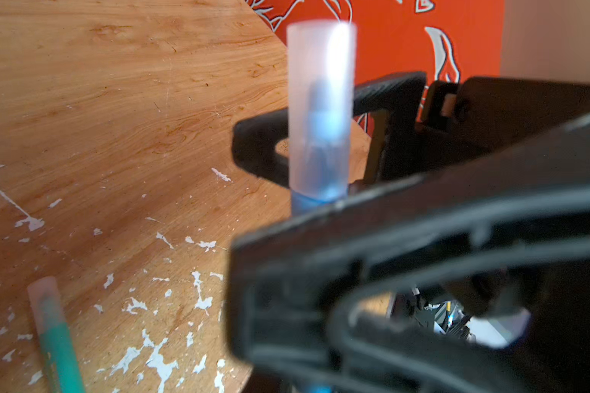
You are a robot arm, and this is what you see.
The object referred to as the pen cap at [43, 291] is roughly 4 cm long.
Measured from the camera, the green pen at [54, 332] is 19 cm away.
The green pen at [54, 332] lies at a distance from the pen cap at [43, 291] of about 3 cm.
